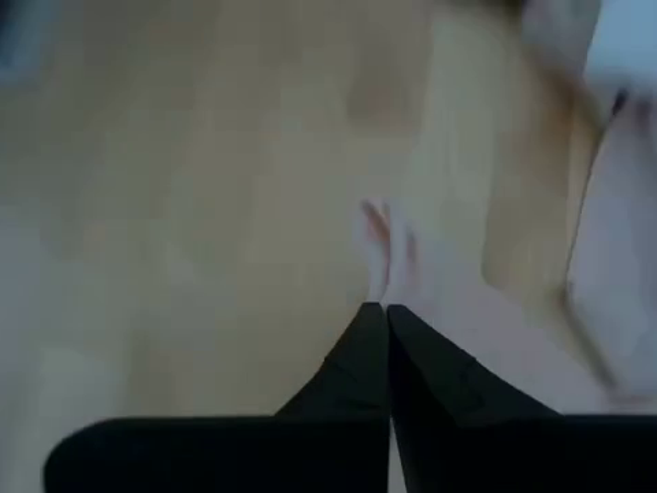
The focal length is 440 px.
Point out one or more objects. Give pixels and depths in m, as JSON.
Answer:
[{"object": "garment", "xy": [526, 363], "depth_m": 0.208}]

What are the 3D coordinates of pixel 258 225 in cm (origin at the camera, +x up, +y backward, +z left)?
(1.1, -22.7, 3.5)

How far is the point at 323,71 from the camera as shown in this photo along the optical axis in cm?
24.6

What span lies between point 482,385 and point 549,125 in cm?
21.3

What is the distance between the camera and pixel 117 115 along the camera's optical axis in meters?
0.243

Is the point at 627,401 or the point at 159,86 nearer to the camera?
the point at 627,401

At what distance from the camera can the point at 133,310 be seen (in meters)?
0.220

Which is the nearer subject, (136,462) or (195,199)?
(136,462)

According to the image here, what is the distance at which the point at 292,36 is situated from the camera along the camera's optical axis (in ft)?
0.823

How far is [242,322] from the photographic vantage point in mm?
217

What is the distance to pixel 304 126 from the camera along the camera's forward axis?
239 mm

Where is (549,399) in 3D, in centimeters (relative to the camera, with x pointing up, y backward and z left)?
(-7.3, -20.4, -10.5)

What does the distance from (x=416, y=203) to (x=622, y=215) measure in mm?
106

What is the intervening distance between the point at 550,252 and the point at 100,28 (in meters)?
0.275

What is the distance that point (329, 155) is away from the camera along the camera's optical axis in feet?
0.770

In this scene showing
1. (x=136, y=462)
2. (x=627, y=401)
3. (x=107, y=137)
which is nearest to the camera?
(x=136, y=462)

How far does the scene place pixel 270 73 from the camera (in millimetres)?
247

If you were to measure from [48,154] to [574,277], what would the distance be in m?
0.278
